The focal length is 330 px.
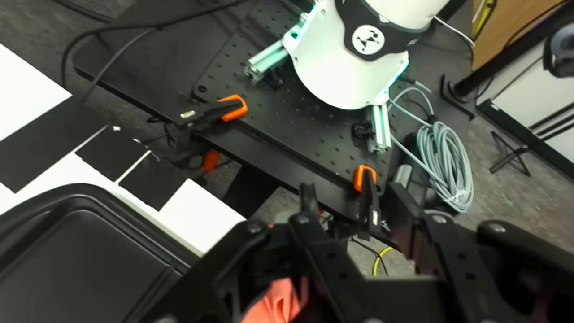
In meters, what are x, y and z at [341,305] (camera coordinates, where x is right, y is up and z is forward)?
(0.012, -0.033, 0.075)

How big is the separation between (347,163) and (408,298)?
403 mm

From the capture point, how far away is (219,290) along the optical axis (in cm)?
9.0

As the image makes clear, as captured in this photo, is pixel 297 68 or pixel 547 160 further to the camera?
pixel 547 160

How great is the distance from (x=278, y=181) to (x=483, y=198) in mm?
1857

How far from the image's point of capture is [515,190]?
204.5 cm

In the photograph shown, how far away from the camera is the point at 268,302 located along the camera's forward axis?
1.014 feet

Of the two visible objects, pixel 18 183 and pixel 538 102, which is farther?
pixel 538 102

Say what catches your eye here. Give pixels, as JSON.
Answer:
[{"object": "sweatshirt", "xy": [274, 303]}]

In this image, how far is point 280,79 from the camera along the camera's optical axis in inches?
19.45

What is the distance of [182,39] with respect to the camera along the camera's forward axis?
0.468 meters

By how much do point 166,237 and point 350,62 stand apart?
0.318 meters

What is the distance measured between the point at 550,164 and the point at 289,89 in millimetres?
2569

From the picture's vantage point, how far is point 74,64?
1.321 ft

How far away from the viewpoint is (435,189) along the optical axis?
0.519 metres

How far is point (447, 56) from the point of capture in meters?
0.737

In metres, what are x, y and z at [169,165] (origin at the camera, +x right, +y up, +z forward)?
(-0.133, -0.003, 0.369)

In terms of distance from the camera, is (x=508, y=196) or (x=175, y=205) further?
(x=508, y=196)
